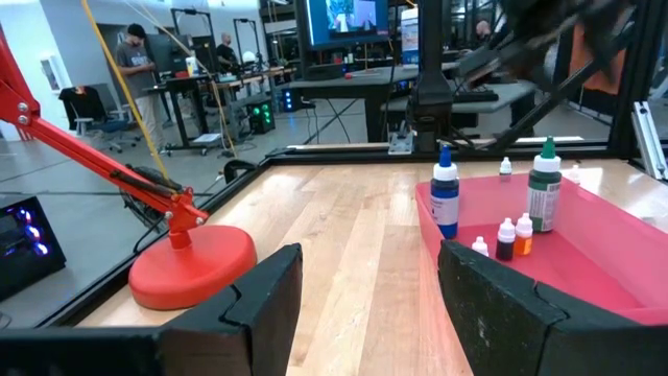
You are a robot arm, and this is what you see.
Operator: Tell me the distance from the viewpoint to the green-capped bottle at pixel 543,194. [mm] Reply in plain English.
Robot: The green-capped bottle at pixel 543,194 is at a depth of 395 mm.
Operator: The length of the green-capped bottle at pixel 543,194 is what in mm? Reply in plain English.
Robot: The length of the green-capped bottle at pixel 543,194 is about 116 mm.
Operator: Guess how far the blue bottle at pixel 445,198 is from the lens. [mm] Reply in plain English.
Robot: Measured from the camera, the blue bottle at pixel 445,198 is 411 mm away.
